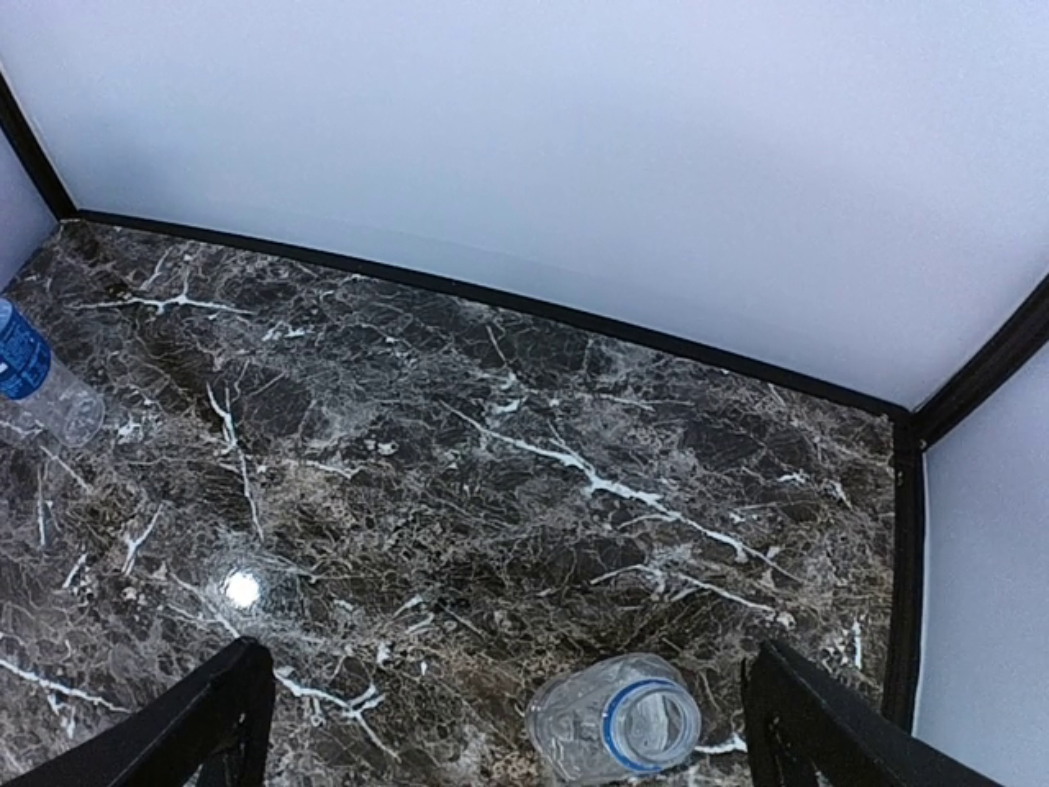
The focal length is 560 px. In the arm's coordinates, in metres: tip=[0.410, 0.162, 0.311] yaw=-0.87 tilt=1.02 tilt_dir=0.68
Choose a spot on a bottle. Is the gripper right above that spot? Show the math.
Bottle: pixel (617, 720)
Spot straight below the gripper: (500, 708)
Offset right in the picture ≈ 0.036 m
Offset up in the picture ≈ -0.009 m
Picture right, in the arm's axes = (cos(yaw), sin(yaw)) = (cos(-0.87), sin(-0.87)) = (0.645, -0.764)
Picture up, in the arm's axes = (-sin(yaw), cos(yaw)) = (0.764, 0.645)
Move = offset right * picture right + offset up * picture up = 0.036 * (0.645, -0.764) + (-0.009) * (0.764, 0.645) = (0.016, -0.033) m
Target = tip + move = (0.410, 0.162) + (0.016, -0.033) = (0.426, 0.129) m
Length of the move = sqrt(0.016^2 + (-0.033)^2) = 0.037 m
Lined up (within 0.02 m)? 0.037 >= 0.02, so no
